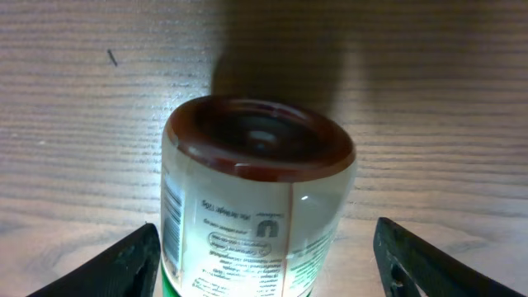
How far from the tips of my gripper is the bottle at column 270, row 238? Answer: 2.6 centimetres
